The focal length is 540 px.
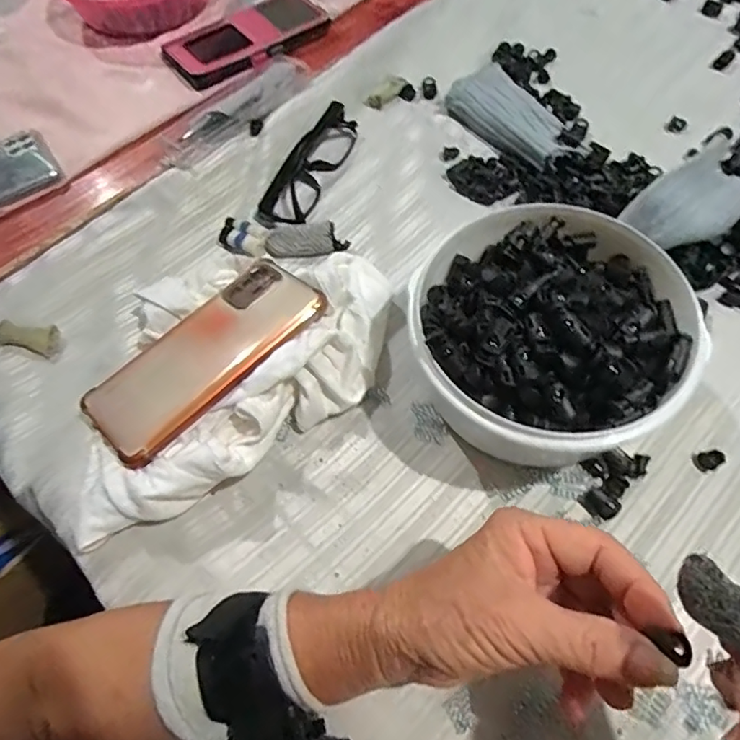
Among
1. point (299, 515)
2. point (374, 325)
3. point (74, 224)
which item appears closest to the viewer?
point (299, 515)

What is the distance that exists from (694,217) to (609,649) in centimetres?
30.7

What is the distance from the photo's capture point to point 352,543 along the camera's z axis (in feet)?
1.060

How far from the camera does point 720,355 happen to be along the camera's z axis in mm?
370

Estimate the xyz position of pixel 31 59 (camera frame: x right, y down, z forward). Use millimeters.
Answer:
(-334, -307, 536)

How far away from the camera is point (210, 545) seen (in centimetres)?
32.3

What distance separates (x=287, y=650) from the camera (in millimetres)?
240

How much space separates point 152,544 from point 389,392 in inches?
6.85

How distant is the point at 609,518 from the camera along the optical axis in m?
0.324

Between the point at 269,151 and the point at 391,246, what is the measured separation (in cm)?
14.4

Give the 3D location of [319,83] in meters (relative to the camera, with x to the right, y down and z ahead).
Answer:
(-0.048, -0.273, 0.517)

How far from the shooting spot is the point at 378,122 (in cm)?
50.1

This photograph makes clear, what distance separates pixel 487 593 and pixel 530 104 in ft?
1.343

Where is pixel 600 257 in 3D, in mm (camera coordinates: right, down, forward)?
(146, -72, 345)

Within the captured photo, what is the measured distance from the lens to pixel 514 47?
533 mm

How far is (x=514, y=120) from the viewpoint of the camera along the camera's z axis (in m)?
0.460

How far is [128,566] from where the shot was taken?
0.318 metres

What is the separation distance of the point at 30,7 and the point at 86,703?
0.755m

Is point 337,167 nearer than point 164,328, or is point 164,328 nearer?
point 164,328

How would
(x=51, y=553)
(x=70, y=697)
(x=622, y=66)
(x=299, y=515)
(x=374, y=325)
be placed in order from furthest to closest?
(x=51, y=553), (x=622, y=66), (x=374, y=325), (x=299, y=515), (x=70, y=697)

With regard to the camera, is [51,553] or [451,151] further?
[51,553]

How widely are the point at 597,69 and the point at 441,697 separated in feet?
1.797

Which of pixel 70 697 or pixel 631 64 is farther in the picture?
pixel 631 64
